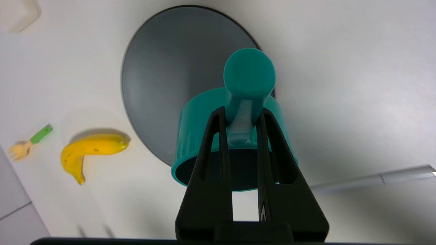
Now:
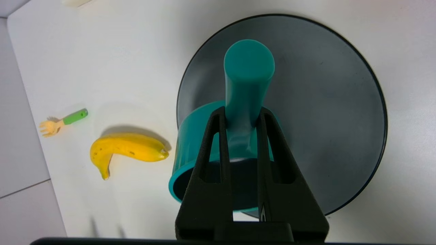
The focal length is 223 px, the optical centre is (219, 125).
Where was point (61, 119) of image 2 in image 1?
[28, 140]
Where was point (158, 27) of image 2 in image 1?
[95, 37]
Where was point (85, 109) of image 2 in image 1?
[49, 125]
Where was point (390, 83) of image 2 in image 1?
[274, 43]
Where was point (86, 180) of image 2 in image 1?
[65, 191]
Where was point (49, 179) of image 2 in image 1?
[30, 202]
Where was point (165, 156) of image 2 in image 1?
[125, 145]
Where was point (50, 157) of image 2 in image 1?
[26, 180]
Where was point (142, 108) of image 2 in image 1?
[98, 110]
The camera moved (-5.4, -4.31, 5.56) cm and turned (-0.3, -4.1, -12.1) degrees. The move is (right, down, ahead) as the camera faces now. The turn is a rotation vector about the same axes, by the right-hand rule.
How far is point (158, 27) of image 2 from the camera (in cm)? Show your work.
In image 1: (95, 37)
Lens distortion: small
Without the rotation = (95, 37) rotated by (0.3, 4.1, 12.1) degrees = (135, 17)
Shift in x = 135 - 158 = -23 px
Pixels from centre = 135 - 219 = -84 px
Depth = (focal length * move right - pixels from centre * move ahead) / shift = (223 * (-5.4) - (-84) * 5.56) / (-23) = (-1204.2 - (-467.04)) / (-23) = -737.16 / (-23) = 32.1 cm
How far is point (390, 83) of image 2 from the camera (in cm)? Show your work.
In image 1: (274, 43)
Lens distortion: small
Without the rotation = (274, 43) rotated by (0.3, 4.1, 12.1) degrees = (308, 55)
Shift in x = 308 - 390 = -82 px
Pixels from centre = 308 - 219 = 89 px
Depth = (focal length * move right - pixels from centre * move ahead) / shift = (223 * (-5.4) - 89 * 5.56) / (-82) = (-1204.2 - 494.84) / (-82) = -1699.04 / (-82) = 20.7 cm
